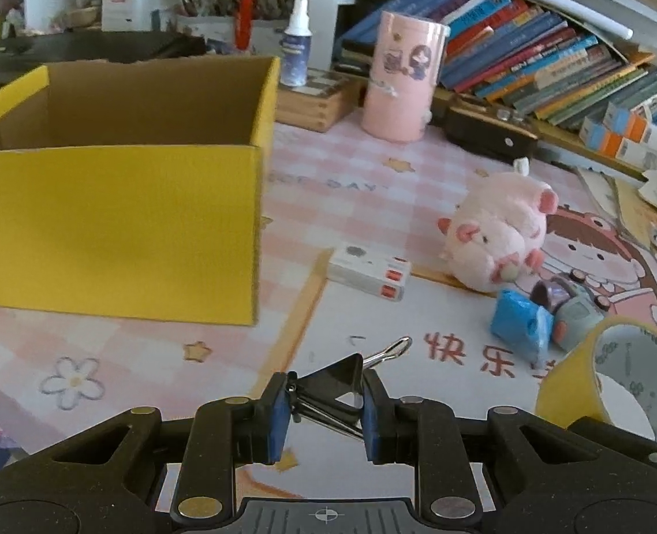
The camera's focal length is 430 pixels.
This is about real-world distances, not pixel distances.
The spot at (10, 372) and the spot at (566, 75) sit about 77.6 cm from each other.
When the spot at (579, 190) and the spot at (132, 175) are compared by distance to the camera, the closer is the spot at (132, 175).
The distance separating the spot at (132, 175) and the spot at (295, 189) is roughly 22.0 cm.
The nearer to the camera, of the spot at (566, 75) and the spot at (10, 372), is the spot at (10, 372).
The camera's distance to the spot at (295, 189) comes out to 39.5 cm.
